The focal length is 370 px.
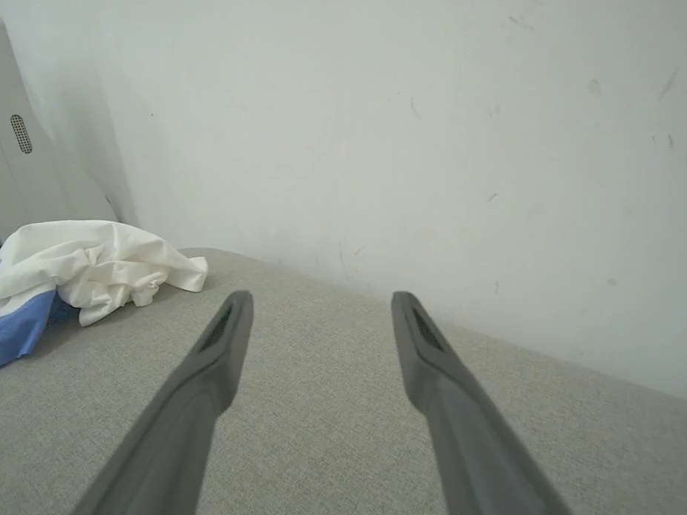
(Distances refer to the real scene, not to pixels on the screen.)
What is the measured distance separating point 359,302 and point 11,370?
1.252 feet

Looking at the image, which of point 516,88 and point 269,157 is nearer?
point 516,88

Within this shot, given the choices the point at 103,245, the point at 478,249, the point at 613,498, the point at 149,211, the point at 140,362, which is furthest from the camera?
the point at 149,211

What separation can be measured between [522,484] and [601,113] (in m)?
0.453

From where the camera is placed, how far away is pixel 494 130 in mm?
454

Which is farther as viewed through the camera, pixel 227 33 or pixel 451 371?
pixel 227 33

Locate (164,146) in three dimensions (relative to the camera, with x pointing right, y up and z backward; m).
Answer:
(-0.430, 0.266, -0.854)

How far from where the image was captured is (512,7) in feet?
1.304

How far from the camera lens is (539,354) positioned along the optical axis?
1.331ft

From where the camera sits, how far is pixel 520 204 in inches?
18.50

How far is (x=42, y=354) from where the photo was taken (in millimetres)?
356

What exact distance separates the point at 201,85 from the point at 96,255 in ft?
1.470

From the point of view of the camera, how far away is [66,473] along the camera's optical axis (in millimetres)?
242

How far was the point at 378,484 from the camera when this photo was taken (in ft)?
0.781

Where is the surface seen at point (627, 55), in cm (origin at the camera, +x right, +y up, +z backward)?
(28.0, 19.9, -36.1)

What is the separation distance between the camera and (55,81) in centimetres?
105.4

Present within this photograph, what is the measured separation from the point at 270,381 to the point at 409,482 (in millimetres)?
138

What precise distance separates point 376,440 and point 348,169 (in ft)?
1.395

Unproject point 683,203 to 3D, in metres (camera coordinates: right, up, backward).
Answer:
(0.349, 0.055, -0.381)

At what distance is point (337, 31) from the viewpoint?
1.696 ft

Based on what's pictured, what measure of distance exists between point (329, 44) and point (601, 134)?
37.2 cm

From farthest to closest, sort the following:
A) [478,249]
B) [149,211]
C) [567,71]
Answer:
1. [149,211]
2. [478,249]
3. [567,71]

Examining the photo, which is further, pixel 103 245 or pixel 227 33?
pixel 227 33
